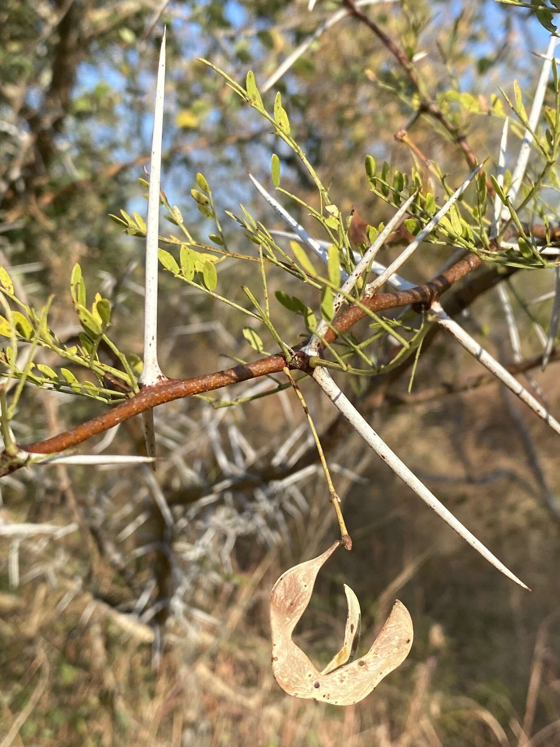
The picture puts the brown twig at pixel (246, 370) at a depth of 0.12m.
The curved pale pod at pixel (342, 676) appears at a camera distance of 0.11m.
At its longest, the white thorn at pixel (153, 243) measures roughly 0.06m.
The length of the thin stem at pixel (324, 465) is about 0.03m.
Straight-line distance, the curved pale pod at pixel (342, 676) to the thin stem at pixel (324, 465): 0.03m.
